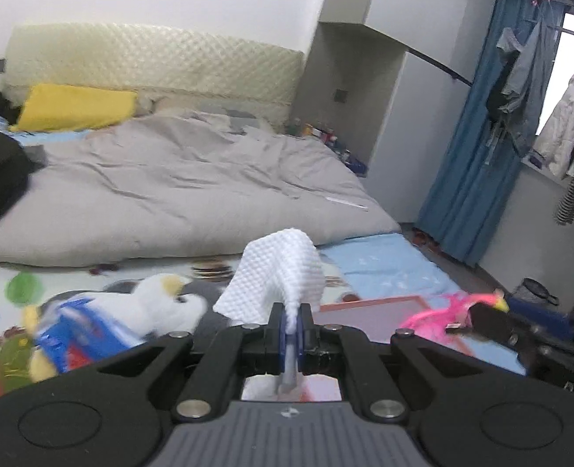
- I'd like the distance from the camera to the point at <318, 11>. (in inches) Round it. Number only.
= 71
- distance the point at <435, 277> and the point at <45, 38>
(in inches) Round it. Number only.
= 85
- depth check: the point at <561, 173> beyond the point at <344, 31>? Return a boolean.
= false
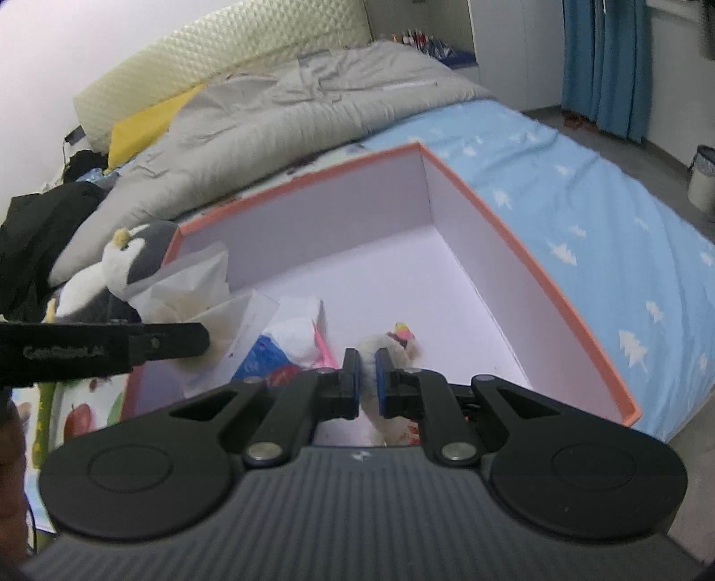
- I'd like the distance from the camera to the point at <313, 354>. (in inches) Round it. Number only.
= 12
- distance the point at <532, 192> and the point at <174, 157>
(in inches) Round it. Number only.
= 33
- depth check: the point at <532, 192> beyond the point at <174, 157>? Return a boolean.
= false
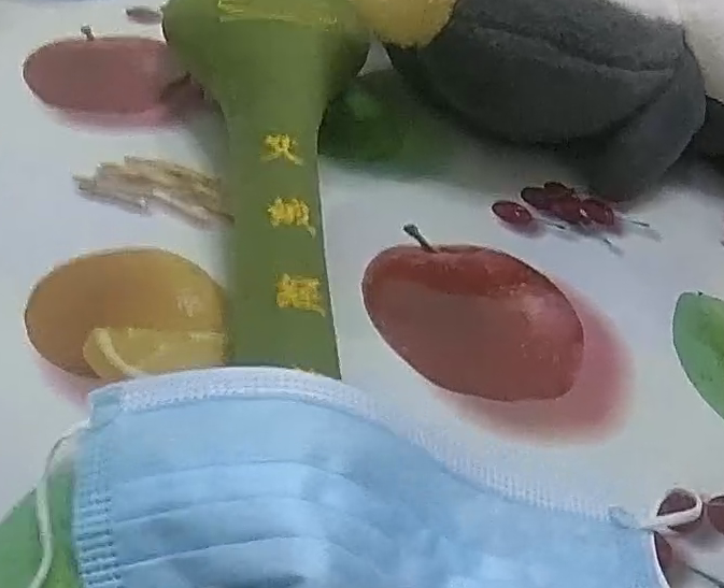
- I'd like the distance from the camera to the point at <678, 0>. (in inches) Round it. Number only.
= 16
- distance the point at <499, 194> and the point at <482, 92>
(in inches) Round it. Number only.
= 2
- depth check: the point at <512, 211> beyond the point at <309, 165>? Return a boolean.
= true
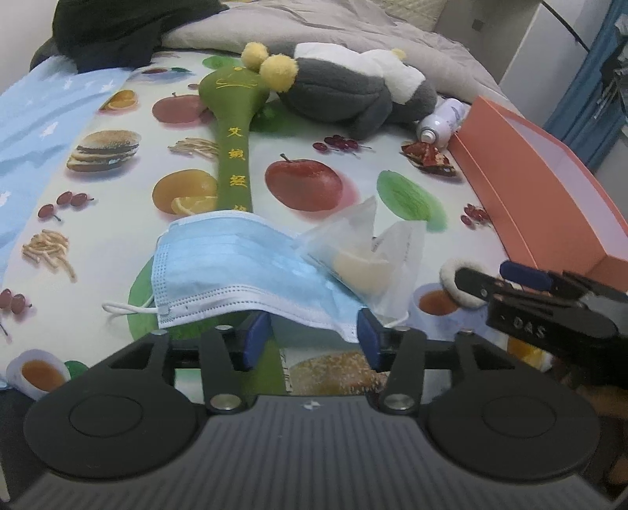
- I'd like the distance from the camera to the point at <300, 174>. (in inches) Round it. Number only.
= 13
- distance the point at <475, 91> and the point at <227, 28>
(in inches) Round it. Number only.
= 27
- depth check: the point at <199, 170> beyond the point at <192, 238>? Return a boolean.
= true
